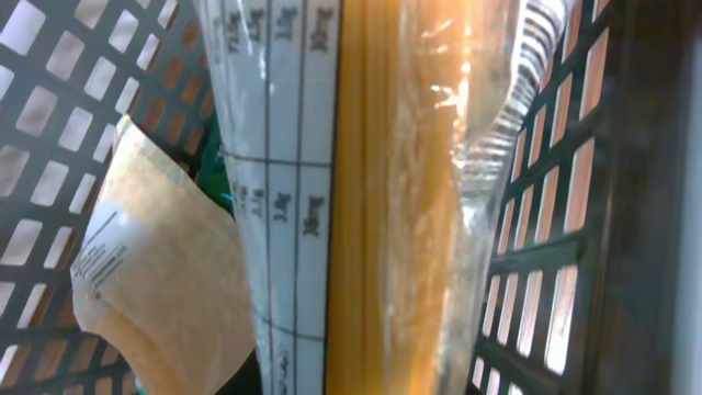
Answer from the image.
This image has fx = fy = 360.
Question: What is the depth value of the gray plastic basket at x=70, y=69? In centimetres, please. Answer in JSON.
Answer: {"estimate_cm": 21.4}

